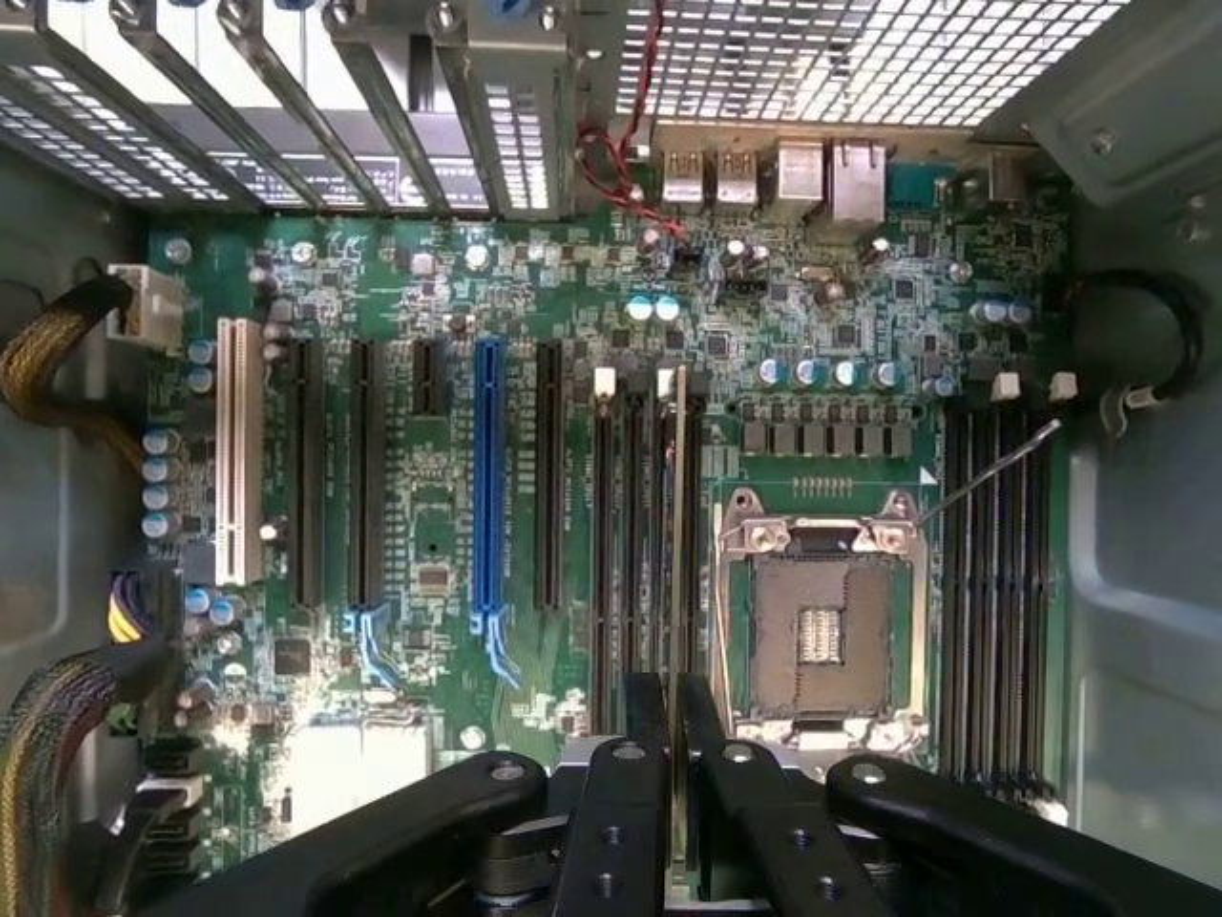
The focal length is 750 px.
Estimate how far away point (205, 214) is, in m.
0.254
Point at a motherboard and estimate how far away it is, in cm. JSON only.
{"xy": [478, 472], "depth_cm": 25.4}
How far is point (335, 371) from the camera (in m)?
0.256
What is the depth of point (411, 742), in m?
0.256
